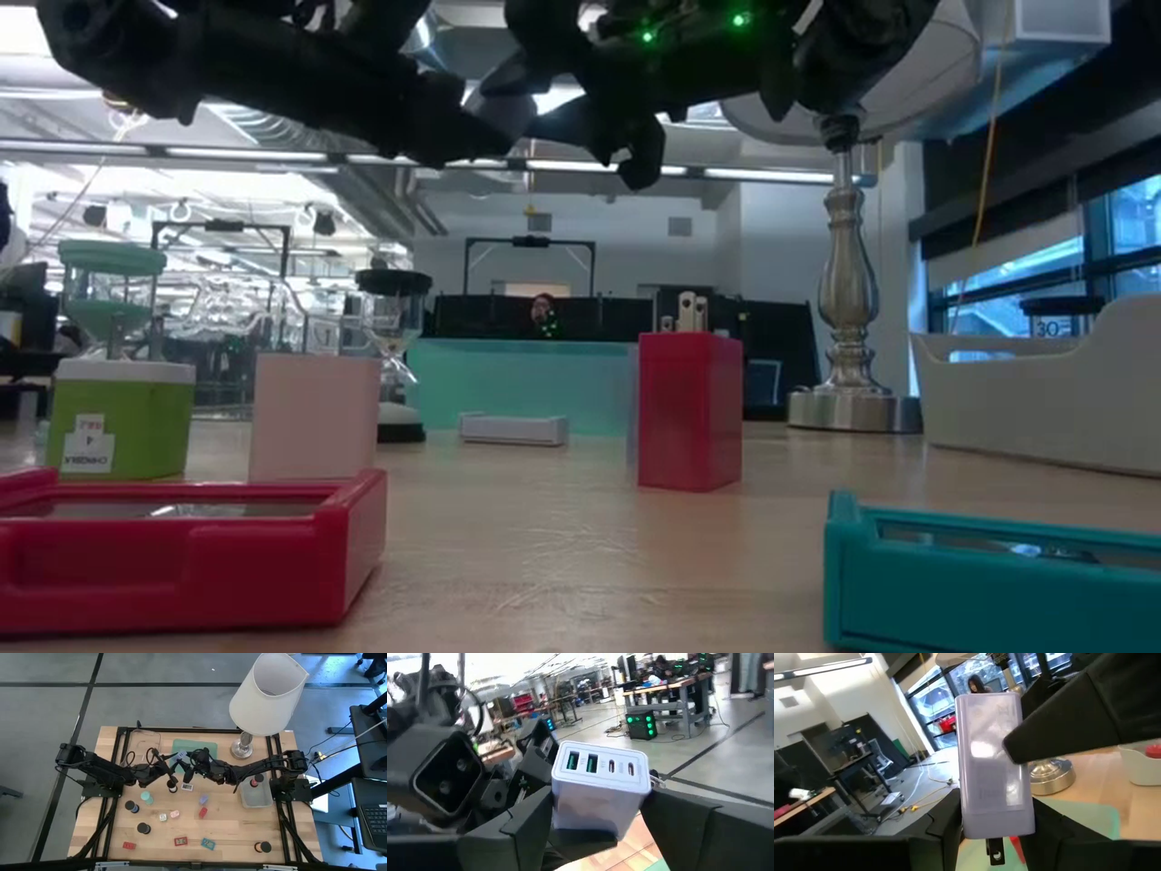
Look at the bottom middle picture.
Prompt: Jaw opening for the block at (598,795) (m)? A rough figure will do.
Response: approximately 0.04 metres

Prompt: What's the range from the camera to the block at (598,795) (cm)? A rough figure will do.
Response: approximately 9 centimetres

